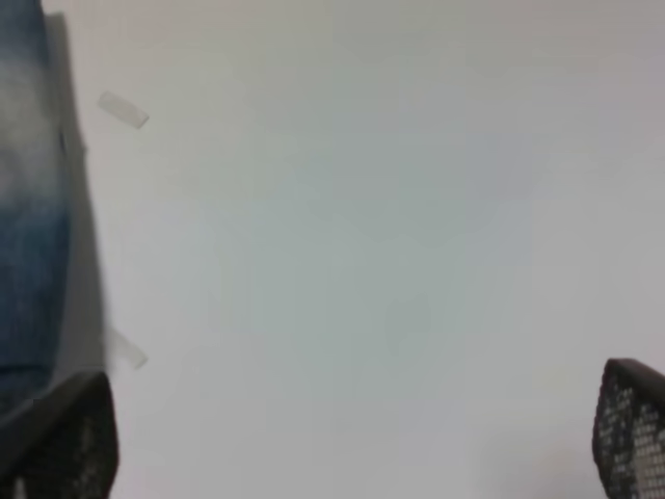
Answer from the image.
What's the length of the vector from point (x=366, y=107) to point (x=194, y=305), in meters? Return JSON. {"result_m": 0.167}
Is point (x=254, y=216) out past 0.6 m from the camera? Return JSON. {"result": false}
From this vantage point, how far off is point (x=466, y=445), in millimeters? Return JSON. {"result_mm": 381}
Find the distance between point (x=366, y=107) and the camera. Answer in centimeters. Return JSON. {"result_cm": 41.4}
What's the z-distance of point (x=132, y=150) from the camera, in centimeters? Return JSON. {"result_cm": 39.2}
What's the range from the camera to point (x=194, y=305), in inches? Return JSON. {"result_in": 14.9}
